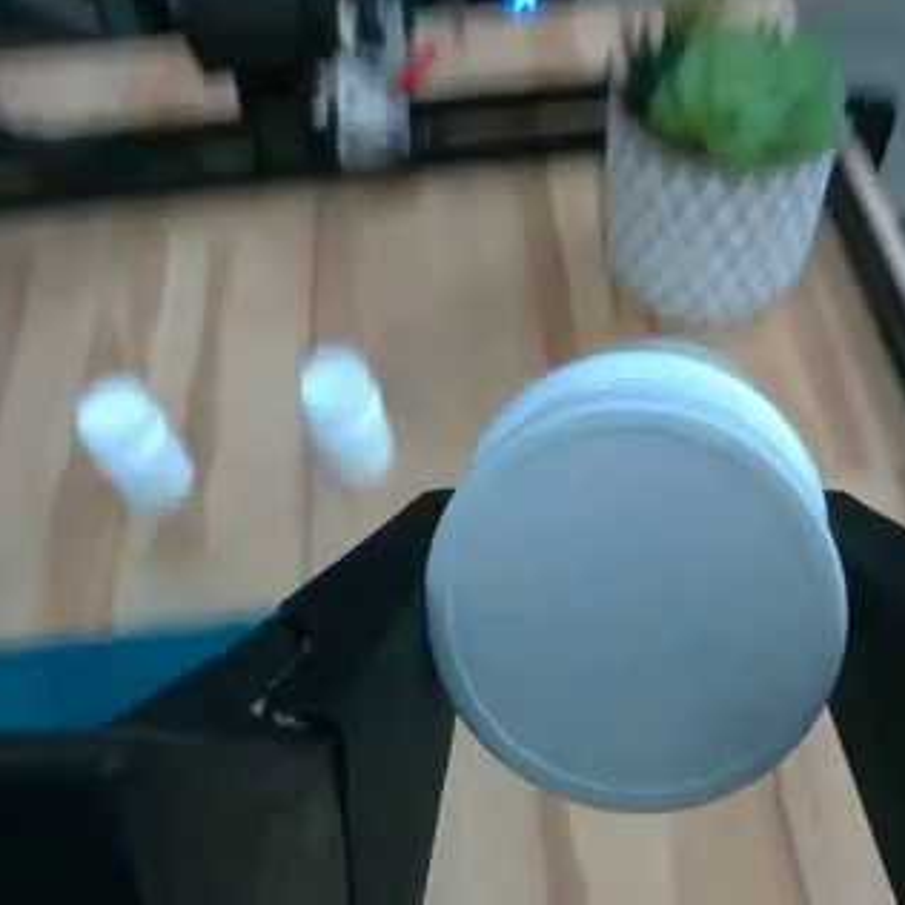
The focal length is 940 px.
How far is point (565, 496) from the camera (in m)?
0.080
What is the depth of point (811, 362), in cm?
57.1
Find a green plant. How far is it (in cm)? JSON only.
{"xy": [731, 87], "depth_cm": 48.2}
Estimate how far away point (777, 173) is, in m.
0.486
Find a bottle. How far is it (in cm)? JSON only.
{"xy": [121, 422], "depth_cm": 46.9}
